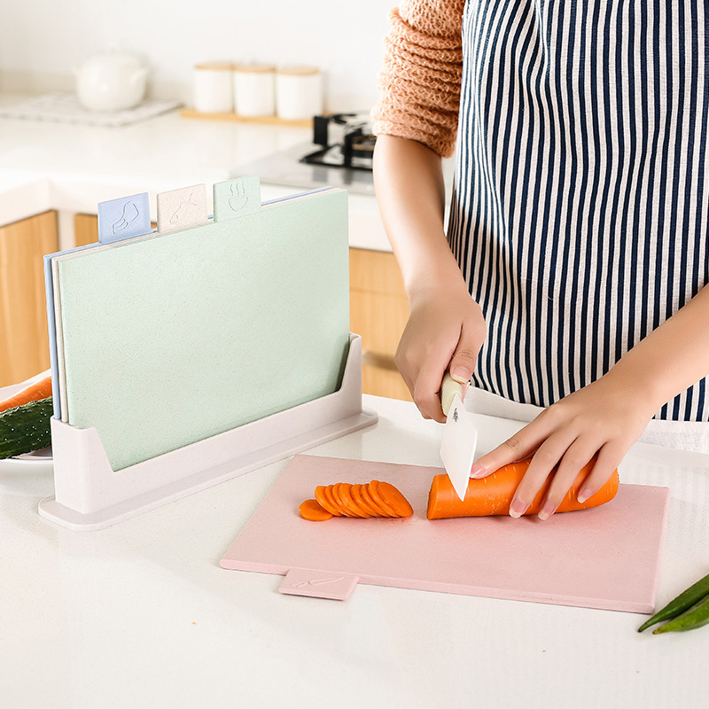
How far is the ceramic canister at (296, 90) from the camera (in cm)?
288.9
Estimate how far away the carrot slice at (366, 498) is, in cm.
124.8
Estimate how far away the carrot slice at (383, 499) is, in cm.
125.0
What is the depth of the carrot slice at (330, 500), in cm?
125.4
